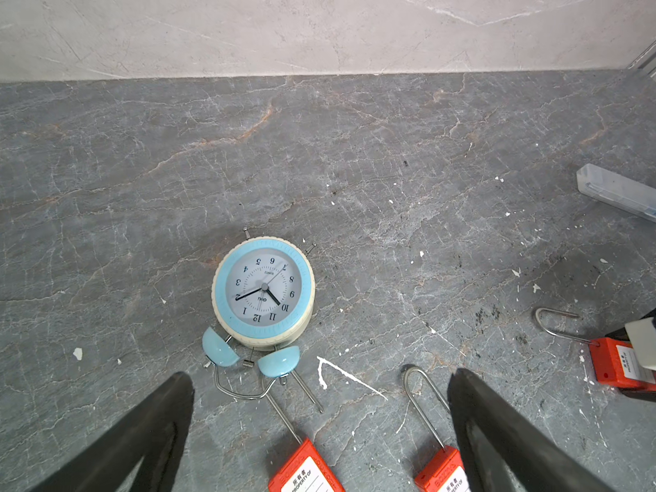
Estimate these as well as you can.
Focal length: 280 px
The distance from the camera to the clock @ [263, 289] comes out to 222 millimetres.
Measured point to point, the clock @ [263, 289] and pixel [421, 21] are 436 millimetres apart.
The vector from pixel [601, 287] to pixel [146, 243] has a length of 505 millimetres.
Pixel [159, 124] lies at roughly 331 millimetres from the camera.
Measured from the camera, pixel [146, 243] is 272 millimetres away.
